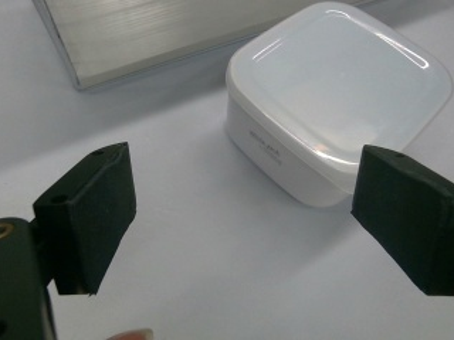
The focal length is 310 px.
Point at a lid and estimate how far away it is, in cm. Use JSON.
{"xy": [342, 88], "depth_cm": 18.4}
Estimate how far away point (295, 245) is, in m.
0.202
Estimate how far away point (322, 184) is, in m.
0.177
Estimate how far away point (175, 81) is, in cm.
26.0
